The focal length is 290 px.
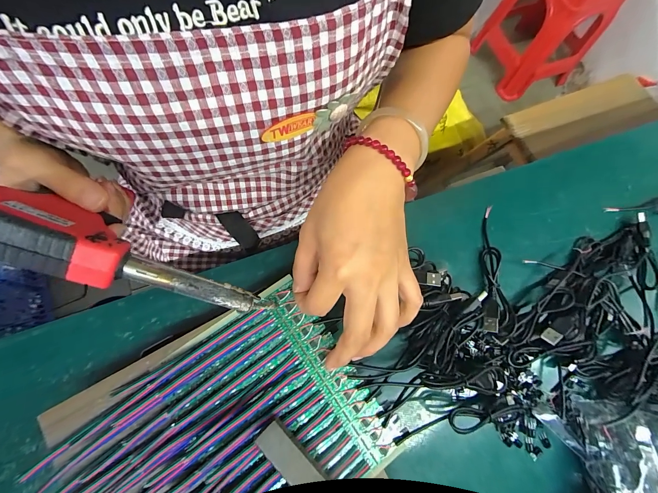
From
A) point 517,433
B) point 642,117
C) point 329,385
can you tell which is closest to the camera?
point 329,385

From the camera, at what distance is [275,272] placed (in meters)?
0.282

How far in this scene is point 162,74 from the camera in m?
0.156

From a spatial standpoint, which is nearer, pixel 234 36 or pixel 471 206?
pixel 234 36

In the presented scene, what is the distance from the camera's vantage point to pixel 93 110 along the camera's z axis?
164mm

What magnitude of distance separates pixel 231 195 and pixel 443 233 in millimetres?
222

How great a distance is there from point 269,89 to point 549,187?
12.59 inches

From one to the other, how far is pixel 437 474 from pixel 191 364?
0.749ft

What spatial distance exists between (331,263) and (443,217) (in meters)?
0.175

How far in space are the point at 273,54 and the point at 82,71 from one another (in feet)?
0.322

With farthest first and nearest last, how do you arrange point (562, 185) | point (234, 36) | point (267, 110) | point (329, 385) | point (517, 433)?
point (562, 185) → point (517, 433) → point (329, 385) → point (267, 110) → point (234, 36)

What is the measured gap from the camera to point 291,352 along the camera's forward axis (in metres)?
0.237

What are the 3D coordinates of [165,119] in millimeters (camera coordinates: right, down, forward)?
(-98, -76, 174)

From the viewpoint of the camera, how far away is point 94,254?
0.556ft

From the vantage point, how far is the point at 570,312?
27.2cm

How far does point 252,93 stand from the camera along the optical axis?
0.177 meters

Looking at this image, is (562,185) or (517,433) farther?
(562,185)

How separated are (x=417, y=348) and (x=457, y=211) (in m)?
0.148

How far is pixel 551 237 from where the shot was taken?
31.6 cm

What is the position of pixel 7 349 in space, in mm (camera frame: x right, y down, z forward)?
(-282, 90, 254)

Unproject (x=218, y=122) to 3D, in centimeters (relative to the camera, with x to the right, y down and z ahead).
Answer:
(-7.0, -7.9, 18.5)

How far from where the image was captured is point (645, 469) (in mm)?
237

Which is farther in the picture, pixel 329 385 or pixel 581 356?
pixel 581 356
